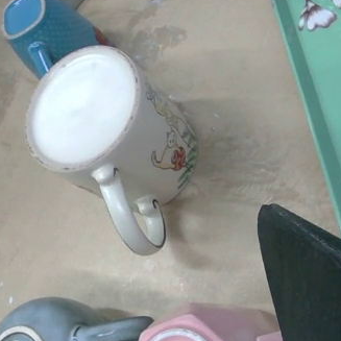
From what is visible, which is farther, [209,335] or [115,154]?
[115,154]

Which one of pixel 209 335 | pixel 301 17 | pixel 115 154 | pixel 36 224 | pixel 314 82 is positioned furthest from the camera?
pixel 36 224

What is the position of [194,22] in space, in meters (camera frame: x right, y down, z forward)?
(0.022, -0.145, 0.445)

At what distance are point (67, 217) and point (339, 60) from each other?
275 millimetres

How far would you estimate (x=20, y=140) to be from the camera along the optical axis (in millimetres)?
491

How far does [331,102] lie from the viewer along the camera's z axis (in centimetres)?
36.0

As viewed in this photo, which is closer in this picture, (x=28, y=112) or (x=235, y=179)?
(x=28, y=112)

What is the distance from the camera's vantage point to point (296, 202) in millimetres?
351

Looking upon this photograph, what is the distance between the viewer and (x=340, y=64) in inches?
14.44

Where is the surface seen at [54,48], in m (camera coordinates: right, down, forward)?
(-0.105, -0.110, 0.401)

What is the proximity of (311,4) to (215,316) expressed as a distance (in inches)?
11.03

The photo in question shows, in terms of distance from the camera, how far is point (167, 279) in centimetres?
37.1

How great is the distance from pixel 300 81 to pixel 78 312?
24.3 cm

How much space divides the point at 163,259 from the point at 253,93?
160 mm

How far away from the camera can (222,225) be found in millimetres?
367

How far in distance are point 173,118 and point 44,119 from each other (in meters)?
0.10

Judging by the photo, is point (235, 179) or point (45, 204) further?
point (45, 204)

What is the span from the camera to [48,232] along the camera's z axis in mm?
434

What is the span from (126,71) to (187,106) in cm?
11.2

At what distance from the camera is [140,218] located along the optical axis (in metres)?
0.40

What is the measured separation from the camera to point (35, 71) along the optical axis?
16.85 inches

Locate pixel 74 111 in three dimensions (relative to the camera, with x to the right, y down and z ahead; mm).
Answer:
(-70, -43, 323)

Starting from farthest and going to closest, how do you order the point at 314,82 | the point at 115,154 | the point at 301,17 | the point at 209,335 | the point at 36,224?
the point at 36,224
the point at 301,17
the point at 314,82
the point at 115,154
the point at 209,335
